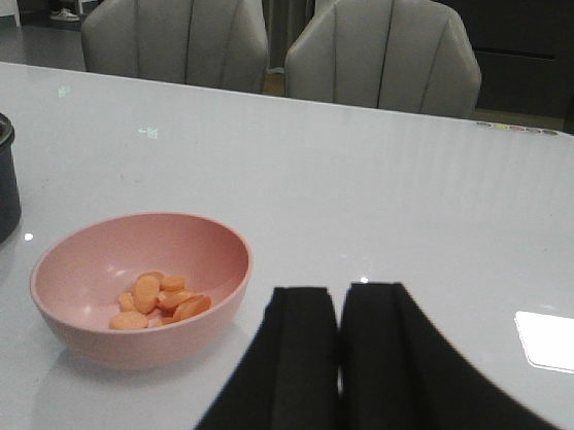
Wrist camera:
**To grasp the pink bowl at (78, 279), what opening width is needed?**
about 12.0 cm

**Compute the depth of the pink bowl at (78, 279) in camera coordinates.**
about 34.6 cm

